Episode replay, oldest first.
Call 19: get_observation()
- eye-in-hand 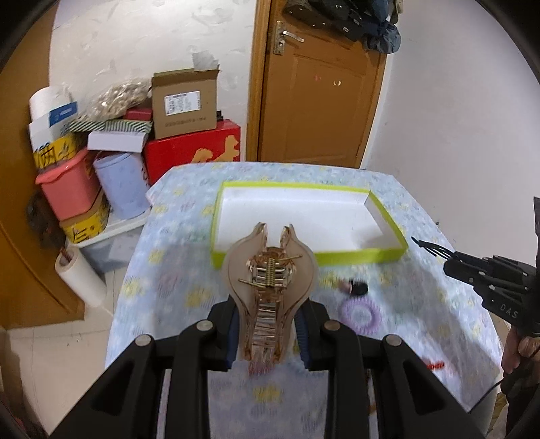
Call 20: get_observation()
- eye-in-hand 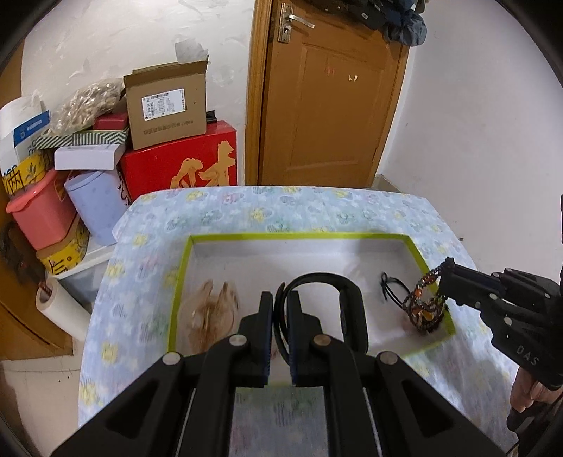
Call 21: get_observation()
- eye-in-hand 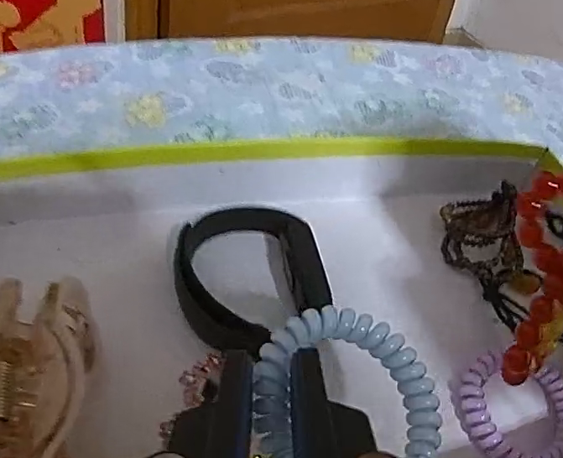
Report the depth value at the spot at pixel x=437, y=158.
Approximately 9.3 inches.
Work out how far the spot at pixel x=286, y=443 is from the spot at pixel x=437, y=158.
Best guess: 6.4 inches.
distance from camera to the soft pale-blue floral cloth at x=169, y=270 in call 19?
Its depth is about 9.3 inches.
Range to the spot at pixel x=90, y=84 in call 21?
Roughly 10.9 inches.
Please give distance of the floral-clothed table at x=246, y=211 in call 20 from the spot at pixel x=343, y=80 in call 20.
My estimate is 35.4 inches.
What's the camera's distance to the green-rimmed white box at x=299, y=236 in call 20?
About 9.6 inches from the camera.
